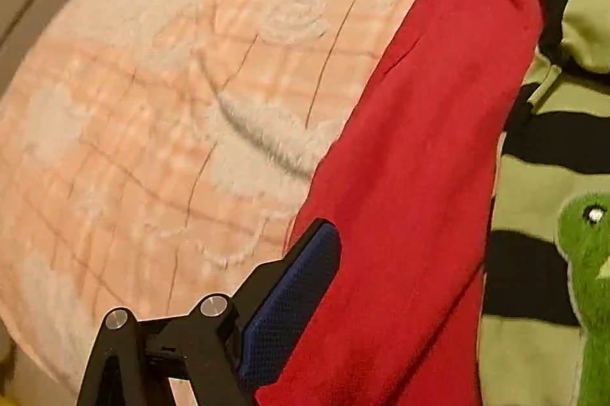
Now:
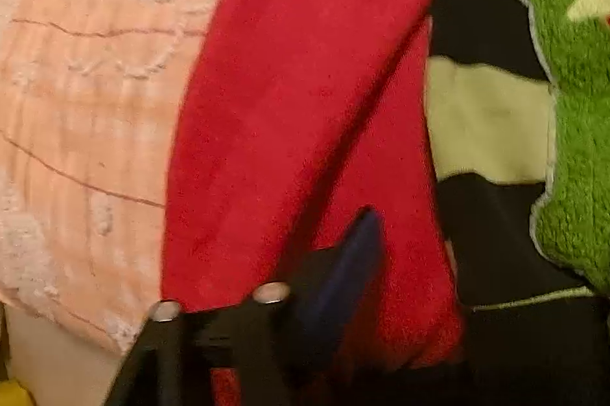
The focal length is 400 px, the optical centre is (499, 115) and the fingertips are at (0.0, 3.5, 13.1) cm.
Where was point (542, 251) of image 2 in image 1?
out of view
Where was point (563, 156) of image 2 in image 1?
[584, 394]
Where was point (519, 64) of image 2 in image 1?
[556, 314]
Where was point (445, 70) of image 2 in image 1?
[493, 325]
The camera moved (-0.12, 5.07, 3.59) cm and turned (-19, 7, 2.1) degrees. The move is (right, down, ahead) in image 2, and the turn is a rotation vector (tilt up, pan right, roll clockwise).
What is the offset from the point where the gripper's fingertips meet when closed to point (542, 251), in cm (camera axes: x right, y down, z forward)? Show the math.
Match in image 1: out of view, so can't triangulate
Depth by eye ≈ 12.2 cm
Right of the camera ≈ 1.4 cm
Down from the camera ≈ 4.4 cm
Offset = (right, down, depth) - fingertips = (1.4, 4.4, 12.2) - (0.0, 3.5, 13.1) = (1.4, 0.9, -0.9) cm
Is that point where the fingertips would close? yes
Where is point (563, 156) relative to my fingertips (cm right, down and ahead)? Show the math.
Match in image 1: (584, 394)
Lens distortion: too large to triangulate
Depth by eye ≈ 13.6 cm
Right of the camera = (x - centre x) · depth / focal length = (563 - 499) · 13.6 / 400 = 2.2 cm
Down from the camera = (y - centre y) · depth / focal length = (156 - 115) · 13.6 / 400 = 1.4 cm
Offset = (right, down, depth) - fingertips = (2.2, 1.4, 13.6) - (0.0, 3.5, 13.1) = (2.2, -2.1, 0.5) cm
Is that point where the fingertips would close? no
